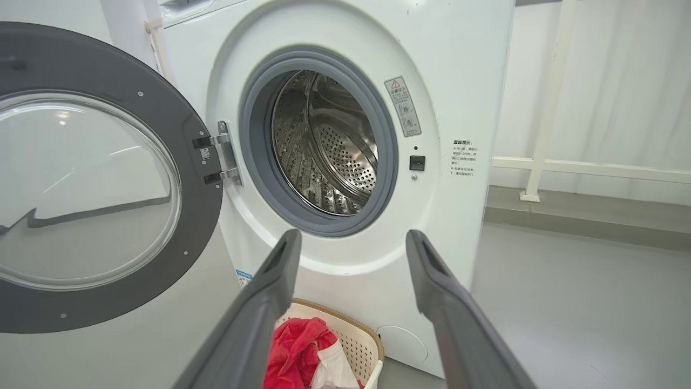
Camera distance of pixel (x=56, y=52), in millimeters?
about 342 millimeters

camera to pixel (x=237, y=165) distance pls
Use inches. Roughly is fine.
about 23 inches

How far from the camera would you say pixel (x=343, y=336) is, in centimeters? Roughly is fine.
about 54 centimeters

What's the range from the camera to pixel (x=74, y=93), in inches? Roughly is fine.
about 14 inches

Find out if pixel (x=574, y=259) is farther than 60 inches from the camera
no

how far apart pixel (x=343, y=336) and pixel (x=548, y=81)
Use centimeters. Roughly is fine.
about 115 centimeters

